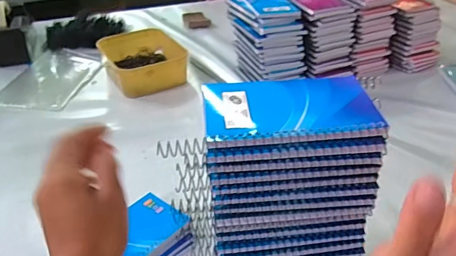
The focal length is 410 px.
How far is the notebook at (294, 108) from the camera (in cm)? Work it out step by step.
Endpoints: (205, 126), (381, 114)
Real span: about 13.7 cm
Apparent span = sqrt((381 - 205)^2 + (126 - 114)^2) = 176 px
Depth = focal length * real span / apparent span = 410 * 13.7 / 176 = 31.9 cm
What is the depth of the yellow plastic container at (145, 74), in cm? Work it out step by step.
Endpoints: (106, 70), (186, 50)
Real span: about 18.5 cm
Apparent span = sqrt((186 - 106)^2 + (70 - 50)^2) = 82 px
Depth = focal length * real span / apparent span = 410 * 18.5 / 82 = 92.5 cm
